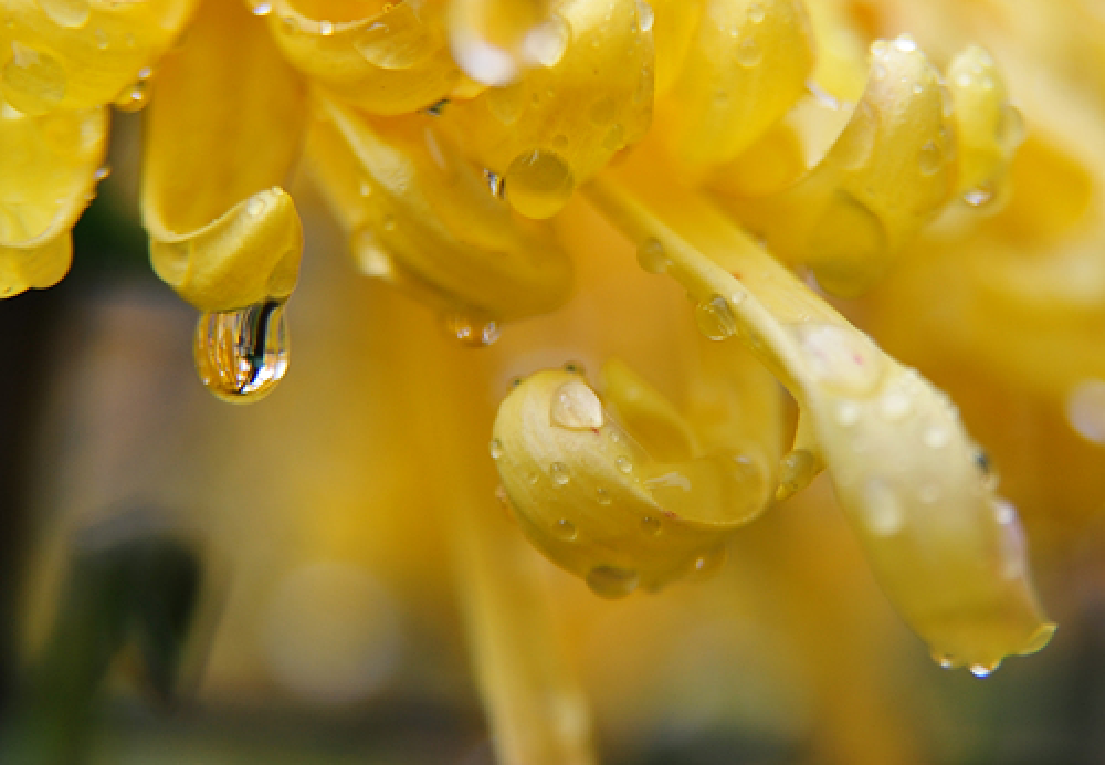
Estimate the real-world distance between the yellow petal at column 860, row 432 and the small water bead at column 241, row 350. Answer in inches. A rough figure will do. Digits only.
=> 1
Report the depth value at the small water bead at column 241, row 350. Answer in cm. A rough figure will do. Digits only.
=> 7
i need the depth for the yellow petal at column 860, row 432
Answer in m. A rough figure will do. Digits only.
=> 0.06
